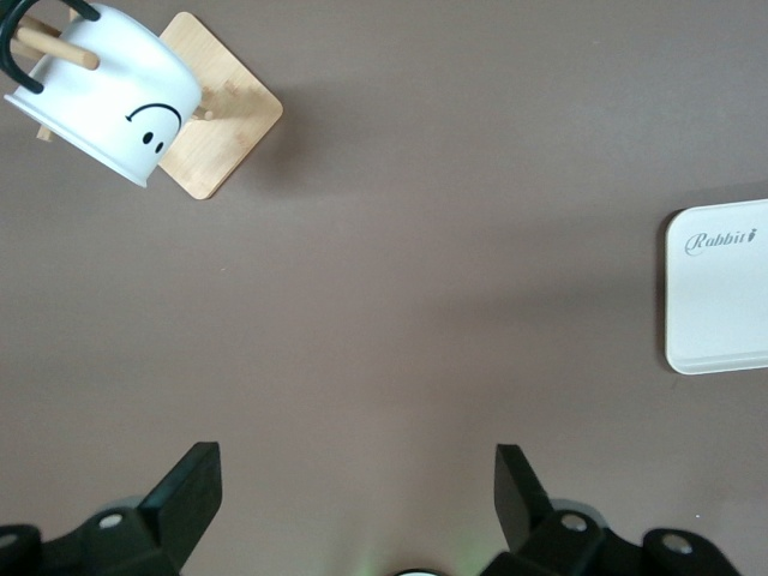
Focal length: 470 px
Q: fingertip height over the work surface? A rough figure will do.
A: The drop is 45 centimeters.
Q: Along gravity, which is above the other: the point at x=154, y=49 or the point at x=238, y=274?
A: It's the point at x=154, y=49.
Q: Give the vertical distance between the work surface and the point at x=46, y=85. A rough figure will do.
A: Its height is 30 centimeters.
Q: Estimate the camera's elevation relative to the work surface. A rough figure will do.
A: The camera is at 60 centimeters.
